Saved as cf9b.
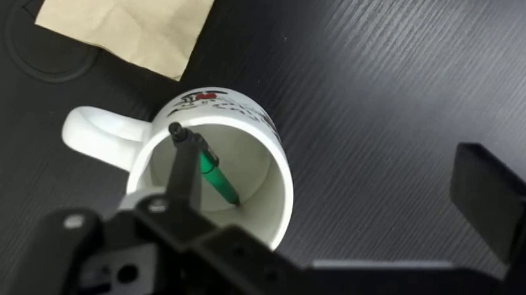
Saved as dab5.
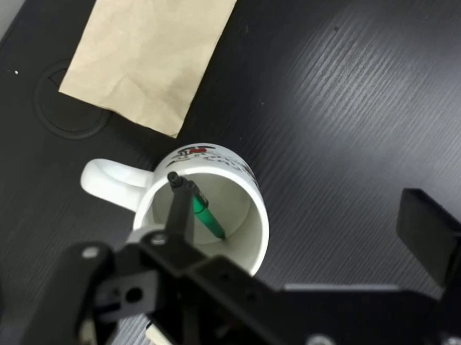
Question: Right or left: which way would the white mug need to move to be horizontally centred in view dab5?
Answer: right

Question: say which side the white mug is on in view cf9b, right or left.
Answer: left

